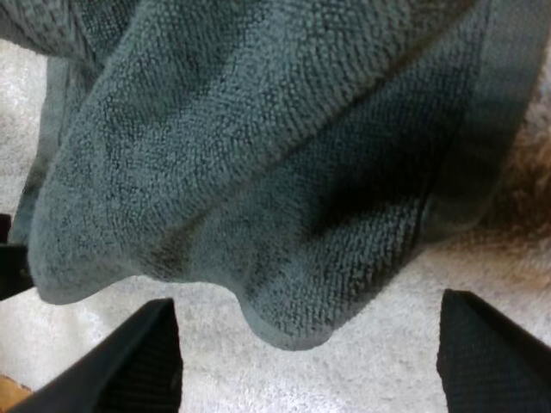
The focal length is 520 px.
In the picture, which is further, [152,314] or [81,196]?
[81,196]

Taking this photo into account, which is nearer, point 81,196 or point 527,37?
point 527,37

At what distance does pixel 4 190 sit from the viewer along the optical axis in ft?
1.170

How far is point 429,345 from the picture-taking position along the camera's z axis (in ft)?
0.566

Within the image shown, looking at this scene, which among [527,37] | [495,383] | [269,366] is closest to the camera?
[495,383]

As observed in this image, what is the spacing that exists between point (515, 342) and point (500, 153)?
2.57 inches

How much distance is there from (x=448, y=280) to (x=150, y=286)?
0.164m

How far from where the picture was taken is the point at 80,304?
1.084 ft

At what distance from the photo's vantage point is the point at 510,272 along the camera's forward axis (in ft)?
0.485

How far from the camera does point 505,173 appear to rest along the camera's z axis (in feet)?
0.464

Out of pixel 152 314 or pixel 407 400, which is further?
pixel 407 400

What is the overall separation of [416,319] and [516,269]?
39 mm

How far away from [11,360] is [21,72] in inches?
10.50

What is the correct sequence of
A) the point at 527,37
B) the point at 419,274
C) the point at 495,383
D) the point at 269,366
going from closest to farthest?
1. the point at 495,383
2. the point at 527,37
3. the point at 419,274
4. the point at 269,366

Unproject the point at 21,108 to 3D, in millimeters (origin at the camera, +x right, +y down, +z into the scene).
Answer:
(-152, -62, 308)

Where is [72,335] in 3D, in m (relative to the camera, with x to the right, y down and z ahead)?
(-0.139, 0.080, 0.352)

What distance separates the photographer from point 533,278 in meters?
0.144

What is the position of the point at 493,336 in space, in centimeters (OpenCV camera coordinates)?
(3.7, 2.1, 9.2)

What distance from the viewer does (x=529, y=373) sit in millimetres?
80

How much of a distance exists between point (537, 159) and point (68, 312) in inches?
11.97

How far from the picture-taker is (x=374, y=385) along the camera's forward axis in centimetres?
19.3

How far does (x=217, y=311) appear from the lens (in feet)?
0.795

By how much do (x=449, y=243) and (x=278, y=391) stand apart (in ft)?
0.368
